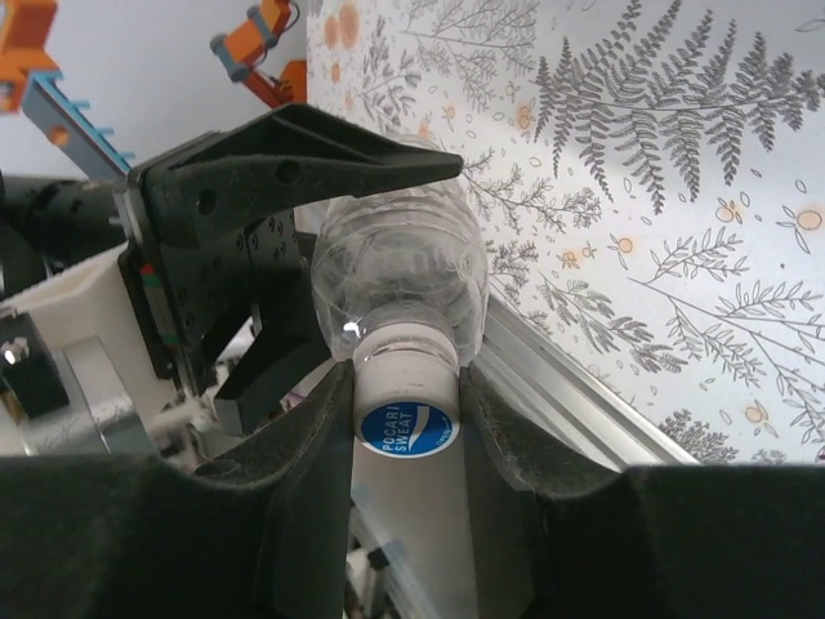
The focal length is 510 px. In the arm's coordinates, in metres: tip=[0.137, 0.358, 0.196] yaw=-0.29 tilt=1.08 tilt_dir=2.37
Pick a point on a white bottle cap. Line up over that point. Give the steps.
White bottle cap: at (407, 360)
Going straight down, the gripper lands at: (744, 262)
Gap right in the picture ≈ 0.009 m, ignoring height (the point only appears left of the landing spot because of the viewpoint)
Gap up in the picture ≈ 0.010 m, ignoring height (the point only appears below the landing spot because of the viewpoint)
Picture right, in the arm's axes = (cos(yaw), sin(yaw)) = (cos(-0.29), sin(-0.29)) = (0.958, -0.286)
Picture up, in the arm's axes = (-sin(yaw), cos(yaw)) = (0.286, 0.958)
Move = gap right · picture right + gap up · picture up = 0.009 · (0.958, -0.286) + 0.010 · (0.286, 0.958) = (0.011, 0.007) m
New position = tip + move = (0.137, 0.358) + (0.011, 0.007) = (0.148, 0.365) m
Length of the move = √(0.011² + 0.007²) = 0.013 m
Lined up already (within 0.02 m)? 0.013 < 0.02, so yes
